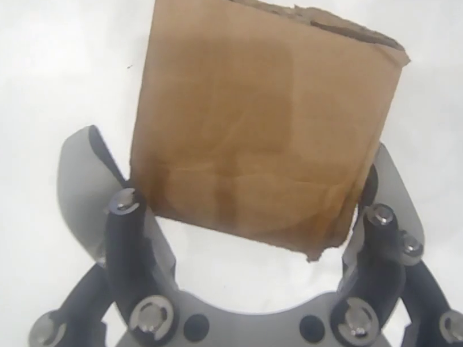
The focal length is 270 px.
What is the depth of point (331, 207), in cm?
9.7
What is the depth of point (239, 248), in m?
0.197
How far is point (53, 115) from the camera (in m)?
0.175
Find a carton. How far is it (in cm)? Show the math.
Pixel: (267, 107)
Endpoints: (141, 84), (375, 152)
Size in the image = sqrt((375 - 141)^2 + (152 - 84)^2) = 244 px
Actual size ≈ 8.1 cm
Distance from the camera = focal length * actual size / size in the image = 270 * 8.1 / 244 = 9.0 cm
